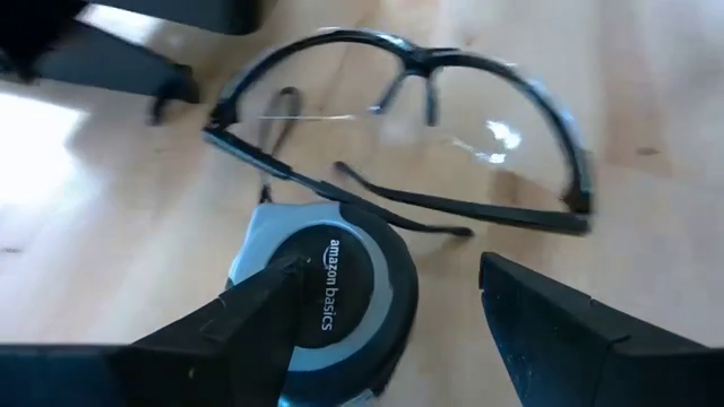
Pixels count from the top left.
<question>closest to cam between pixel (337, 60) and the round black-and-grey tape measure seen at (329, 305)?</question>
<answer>Going with the round black-and-grey tape measure seen at (329, 305).</answer>
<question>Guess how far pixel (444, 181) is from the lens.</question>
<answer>It's roughly 14.0 centimetres from the lens.</answer>
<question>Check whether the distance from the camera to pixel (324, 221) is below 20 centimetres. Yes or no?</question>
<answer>Yes</answer>
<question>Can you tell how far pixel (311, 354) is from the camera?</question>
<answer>Its depth is about 8.6 centimetres.</answer>
